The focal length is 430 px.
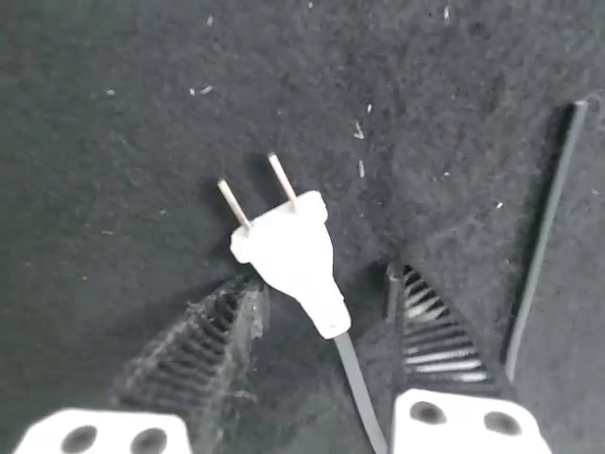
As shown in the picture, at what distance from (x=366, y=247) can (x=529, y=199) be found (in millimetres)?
45

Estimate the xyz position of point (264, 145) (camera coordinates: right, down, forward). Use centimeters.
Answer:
(-0.8, -1.8, 10.1)

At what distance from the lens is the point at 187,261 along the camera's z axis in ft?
0.361

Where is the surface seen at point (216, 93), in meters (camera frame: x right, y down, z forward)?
(-0.018, -0.028, 0.096)

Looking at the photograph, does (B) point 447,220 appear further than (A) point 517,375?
No

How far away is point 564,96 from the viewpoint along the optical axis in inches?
4.13

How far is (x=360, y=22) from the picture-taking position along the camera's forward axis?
9.3 cm

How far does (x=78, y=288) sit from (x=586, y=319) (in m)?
0.146

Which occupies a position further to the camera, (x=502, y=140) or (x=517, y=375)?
(x=517, y=375)

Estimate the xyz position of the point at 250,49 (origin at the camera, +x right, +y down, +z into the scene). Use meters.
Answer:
(-0.010, -0.037, 0.093)

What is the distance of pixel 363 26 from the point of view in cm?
9.4

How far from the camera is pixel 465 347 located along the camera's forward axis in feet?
0.299

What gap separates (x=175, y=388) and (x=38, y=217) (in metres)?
0.053

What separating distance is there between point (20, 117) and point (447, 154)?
9.8 centimetres

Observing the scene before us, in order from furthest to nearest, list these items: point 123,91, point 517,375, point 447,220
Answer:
point 517,375 > point 447,220 > point 123,91

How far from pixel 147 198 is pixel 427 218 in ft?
0.233

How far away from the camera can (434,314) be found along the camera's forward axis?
9.9 centimetres

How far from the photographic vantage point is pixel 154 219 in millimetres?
105

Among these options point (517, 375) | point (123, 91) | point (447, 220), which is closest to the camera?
point (123, 91)

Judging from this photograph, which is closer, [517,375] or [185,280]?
[185,280]

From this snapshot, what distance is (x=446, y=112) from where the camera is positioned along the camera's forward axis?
103mm

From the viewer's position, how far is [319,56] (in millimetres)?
95

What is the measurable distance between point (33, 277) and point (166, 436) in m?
0.060
